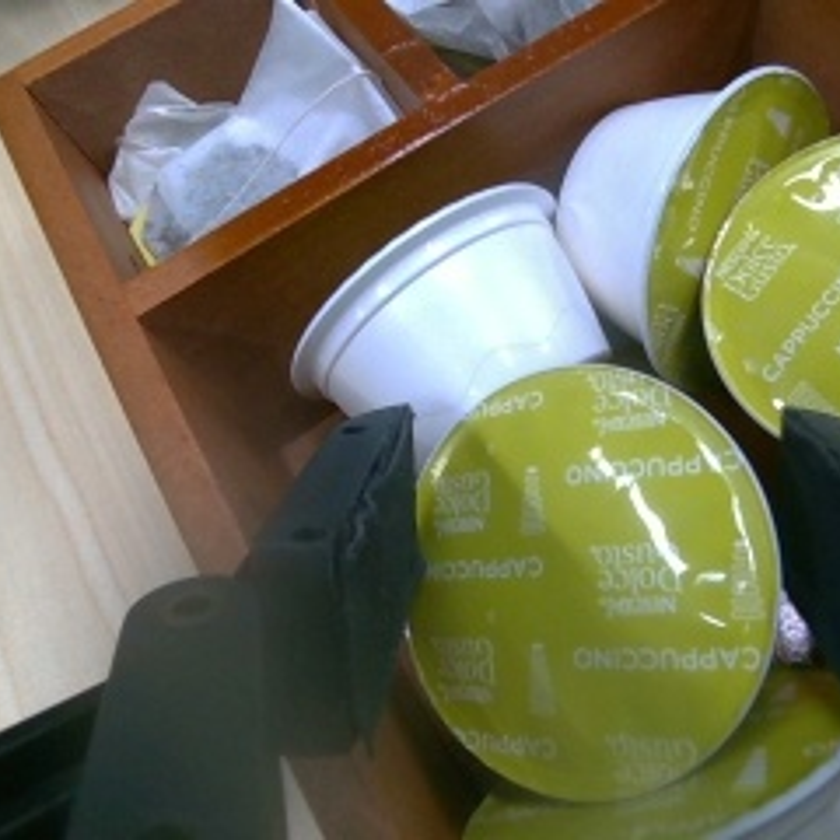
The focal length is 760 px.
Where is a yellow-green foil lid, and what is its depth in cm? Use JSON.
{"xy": [596, 607], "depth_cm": 9.3}
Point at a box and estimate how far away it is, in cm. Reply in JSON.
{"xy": [194, 320], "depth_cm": 11.8}
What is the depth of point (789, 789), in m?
0.078
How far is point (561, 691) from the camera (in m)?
0.093
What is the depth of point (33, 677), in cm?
14.3
